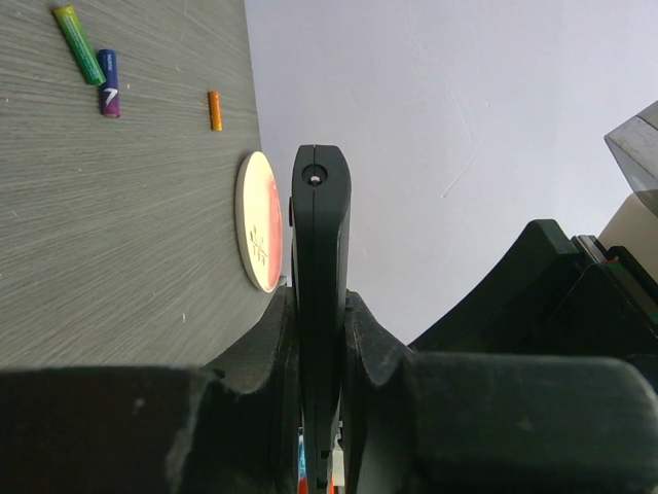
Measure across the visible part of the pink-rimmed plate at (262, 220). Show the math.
Real size: about 19.9 cm
Edge pixels: (255, 151), (262, 290)
Size in pixels = sqrt((262 - 255)^2 + (290 - 151)^2) = 139 px
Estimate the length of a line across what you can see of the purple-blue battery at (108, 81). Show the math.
Real size: about 4.4 cm
Edge pixels: (106, 49), (111, 117)
Size in pixels = sqrt((111 - 106)^2 + (117 - 49)^2) = 68 px
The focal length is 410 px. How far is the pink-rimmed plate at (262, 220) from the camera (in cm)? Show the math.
Distance = focal length * real size / size in pixels = 410 * 19.9 / 139 = 58.7 cm
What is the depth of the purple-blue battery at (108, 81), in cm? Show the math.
Distance = focal length * real size / size in pixels = 410 * 4.4 / 68 = 26.5 cm
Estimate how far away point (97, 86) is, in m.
0.26
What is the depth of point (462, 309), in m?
0.18
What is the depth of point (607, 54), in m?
0.63
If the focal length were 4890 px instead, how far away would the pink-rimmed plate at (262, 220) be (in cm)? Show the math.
Distance = focal length * real size / size in pixels = 4890 * 19.9 / 139 = 700.1 cm
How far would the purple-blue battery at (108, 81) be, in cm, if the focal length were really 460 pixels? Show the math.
Distance = focal length * real size / size in pixels = 460 * 4.4 / 68 = 29.8 cm
